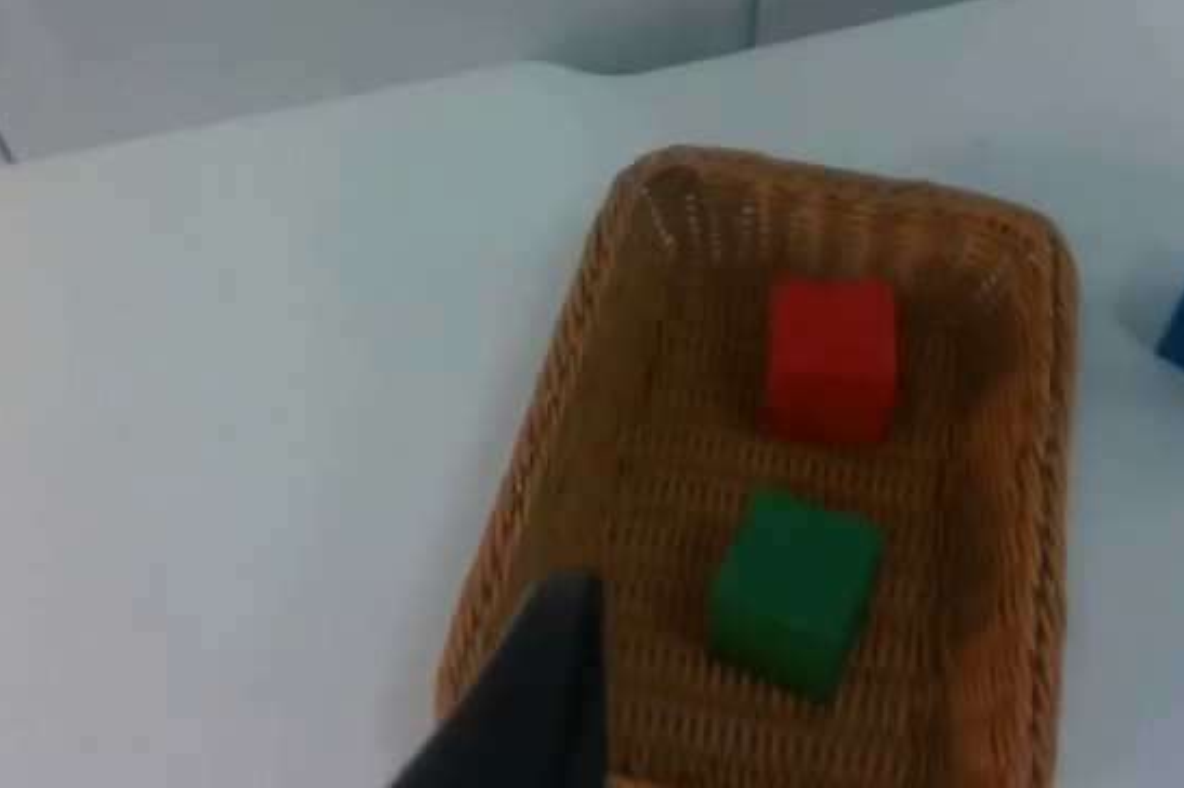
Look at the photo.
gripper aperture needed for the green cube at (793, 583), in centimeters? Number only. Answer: 4.9
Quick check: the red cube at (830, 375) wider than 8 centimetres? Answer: No.
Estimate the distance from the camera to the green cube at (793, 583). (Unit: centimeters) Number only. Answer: 44.9
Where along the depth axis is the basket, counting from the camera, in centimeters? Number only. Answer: 54.4
